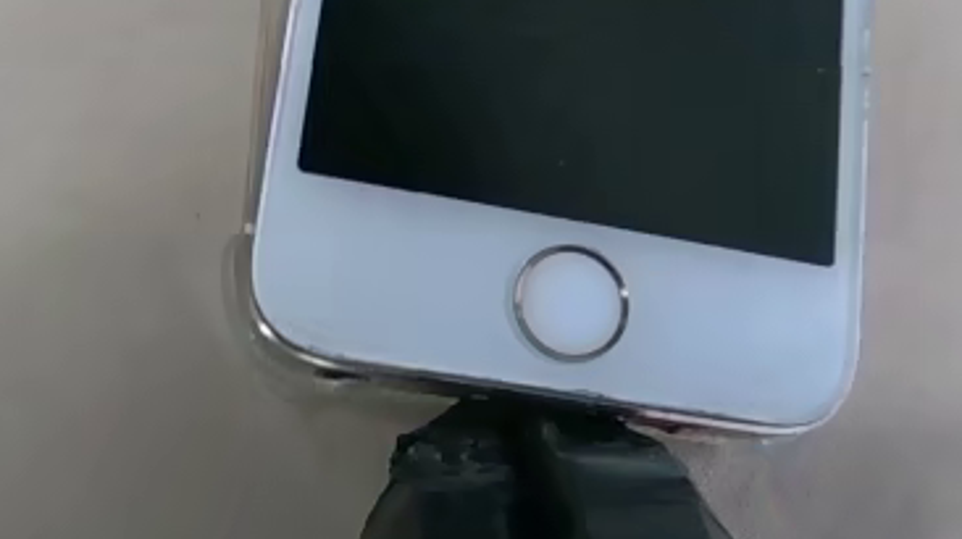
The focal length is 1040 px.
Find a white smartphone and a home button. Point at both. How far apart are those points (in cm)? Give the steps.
White smartphone: pixel (561, 135), depth ≈ 9.3 cm
Home button: pixel (571, 295), depth ≈ 9.2 cm
Offset in the image plane ≈ 1.4 cm
Depth offset = 9.3 − 9.2 = 0.1 cm
Straight-line distance = √(offset in the image plane² + depth offset²) = √(1.4² + 0.1²) = 1.4 cm
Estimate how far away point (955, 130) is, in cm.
10.9
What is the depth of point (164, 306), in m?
0.092
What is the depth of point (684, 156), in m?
0.096
